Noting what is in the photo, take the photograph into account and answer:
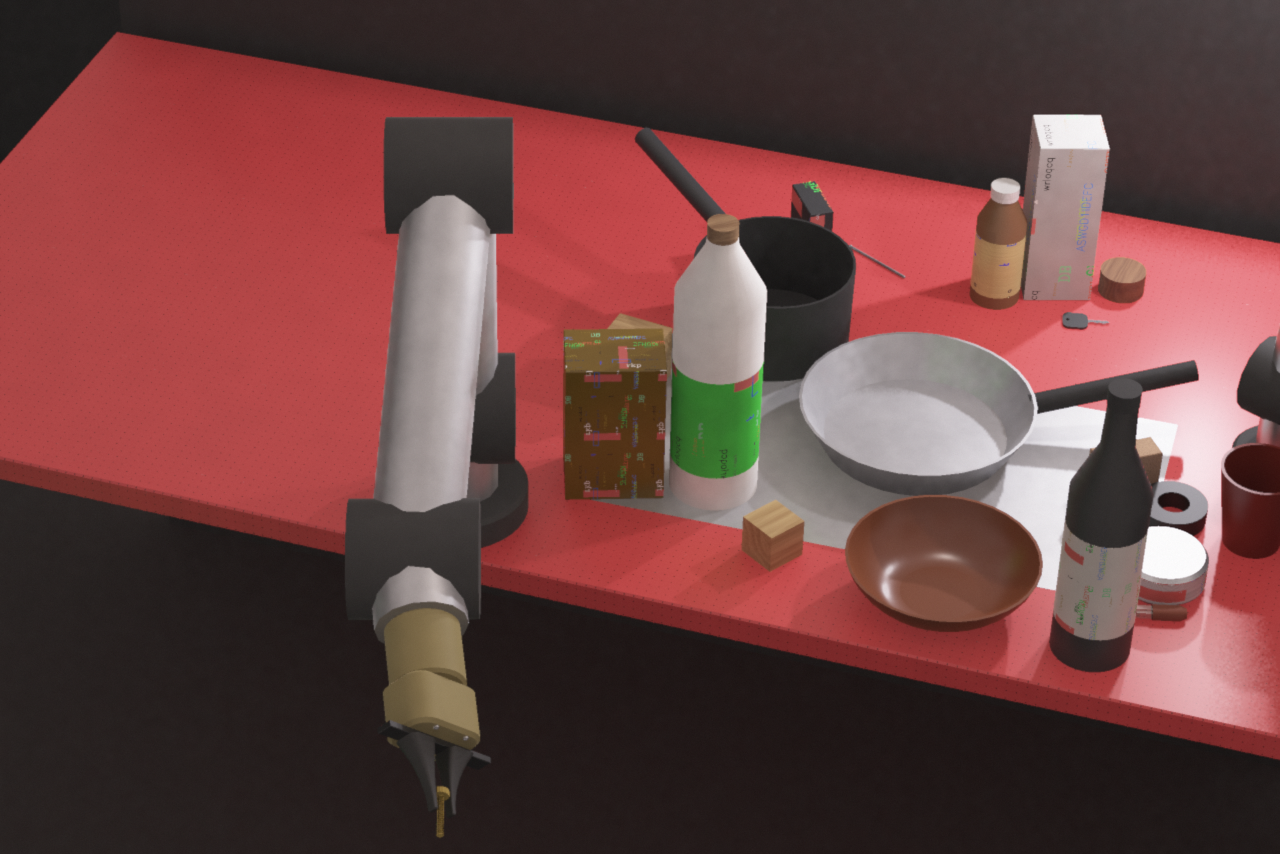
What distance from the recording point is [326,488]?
3.105 m

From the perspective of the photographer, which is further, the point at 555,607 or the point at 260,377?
the point at 555,607

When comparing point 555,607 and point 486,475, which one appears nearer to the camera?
point 486,475

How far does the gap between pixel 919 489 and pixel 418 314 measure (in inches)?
23.39

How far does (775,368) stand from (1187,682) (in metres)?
0.585

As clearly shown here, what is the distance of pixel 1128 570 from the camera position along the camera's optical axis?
2.839 metres

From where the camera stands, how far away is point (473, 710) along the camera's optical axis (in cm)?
266.7

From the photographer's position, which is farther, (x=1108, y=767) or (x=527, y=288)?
(x=1108, y=767)

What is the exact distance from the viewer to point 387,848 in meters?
3.827

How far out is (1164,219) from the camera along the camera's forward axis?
11.631 ft

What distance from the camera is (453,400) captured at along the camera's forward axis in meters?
2.759

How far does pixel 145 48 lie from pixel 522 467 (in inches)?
38.22

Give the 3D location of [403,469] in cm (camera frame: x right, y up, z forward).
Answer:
(-20.7, -3.7, 273.7)

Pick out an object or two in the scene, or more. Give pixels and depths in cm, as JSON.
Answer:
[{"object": "bowl", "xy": [943, 562], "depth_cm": 302.3}, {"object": "cylinder", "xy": [1122, 280], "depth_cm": 336.7}]

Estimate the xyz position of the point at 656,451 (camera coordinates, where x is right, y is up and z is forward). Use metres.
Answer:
(0.016, -0.024, 3.064)

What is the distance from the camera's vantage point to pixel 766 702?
4.047m

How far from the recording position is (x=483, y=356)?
2.936 m

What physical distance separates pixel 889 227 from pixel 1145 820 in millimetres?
886
